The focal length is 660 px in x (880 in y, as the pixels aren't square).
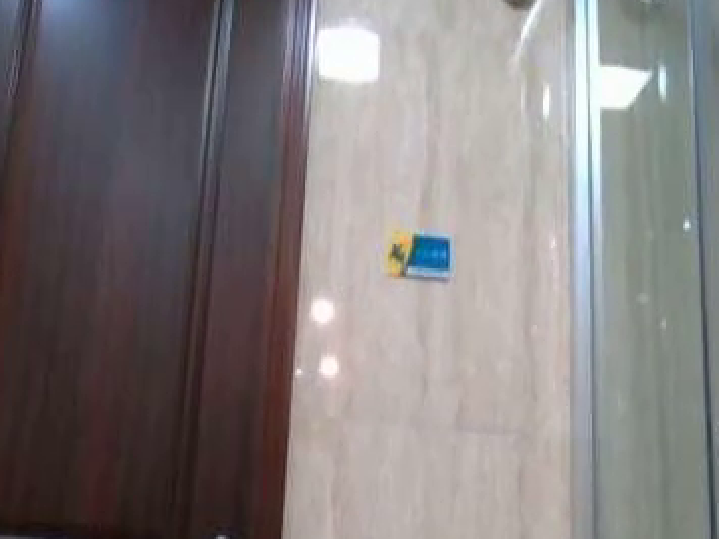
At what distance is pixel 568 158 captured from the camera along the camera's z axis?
4.006ft

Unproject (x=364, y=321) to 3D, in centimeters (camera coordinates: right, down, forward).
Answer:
(0.8, 6.7, 109.3)

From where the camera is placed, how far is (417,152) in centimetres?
117.8

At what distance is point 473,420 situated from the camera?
107.5cm

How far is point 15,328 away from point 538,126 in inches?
38.53

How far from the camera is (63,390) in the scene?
3.720 feet

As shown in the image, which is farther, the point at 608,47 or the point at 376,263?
the point at 608,47

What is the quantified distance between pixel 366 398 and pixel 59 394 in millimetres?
538

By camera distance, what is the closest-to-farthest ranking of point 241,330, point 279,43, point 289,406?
point 289,406 < point 241,330 < point 279,43

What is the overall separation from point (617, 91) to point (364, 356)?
603 millimetres

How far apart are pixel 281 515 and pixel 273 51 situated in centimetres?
67.5

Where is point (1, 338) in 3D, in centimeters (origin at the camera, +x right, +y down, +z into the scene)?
(-63.0, 9.2, 115.0)

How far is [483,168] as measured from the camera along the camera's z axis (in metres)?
1.19

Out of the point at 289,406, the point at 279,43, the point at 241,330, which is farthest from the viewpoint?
the point at 279,43

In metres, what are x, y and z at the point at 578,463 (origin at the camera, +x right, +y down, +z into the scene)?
(0.368, 0.245, 1.079)

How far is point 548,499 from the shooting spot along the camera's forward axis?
106.0 centimetres

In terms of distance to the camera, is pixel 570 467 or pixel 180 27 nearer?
pixel 570 467

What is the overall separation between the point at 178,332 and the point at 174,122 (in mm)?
308

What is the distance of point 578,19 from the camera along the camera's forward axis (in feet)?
4.23

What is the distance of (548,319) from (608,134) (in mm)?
305

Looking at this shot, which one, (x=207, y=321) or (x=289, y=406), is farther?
(x=207, y=321)

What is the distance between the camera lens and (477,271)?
3.738ft

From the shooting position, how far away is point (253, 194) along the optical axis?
123.3 centimetres
